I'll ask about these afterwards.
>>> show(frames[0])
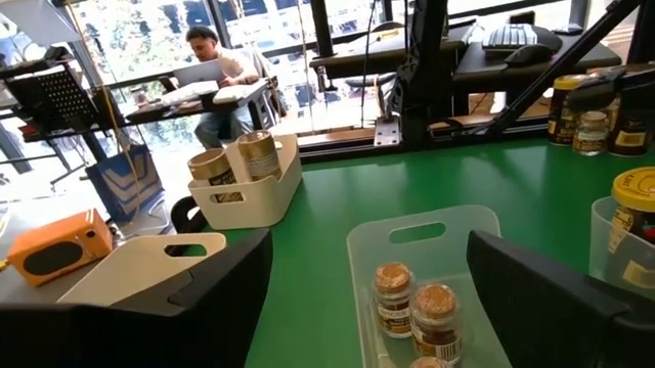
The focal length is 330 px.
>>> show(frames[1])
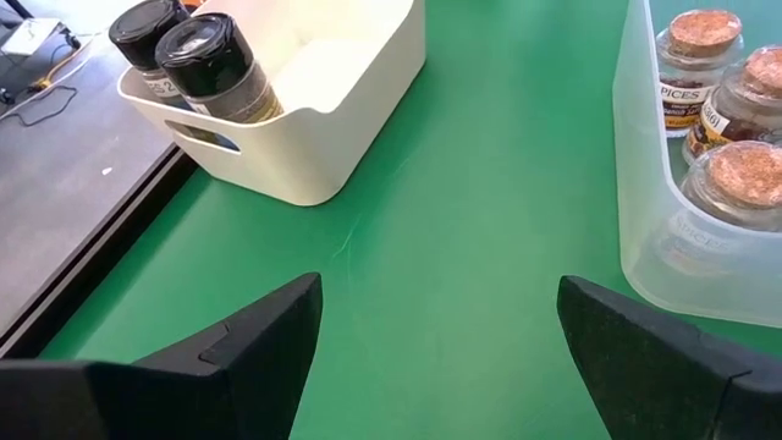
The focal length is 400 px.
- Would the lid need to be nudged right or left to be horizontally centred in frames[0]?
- left
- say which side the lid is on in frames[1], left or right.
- left
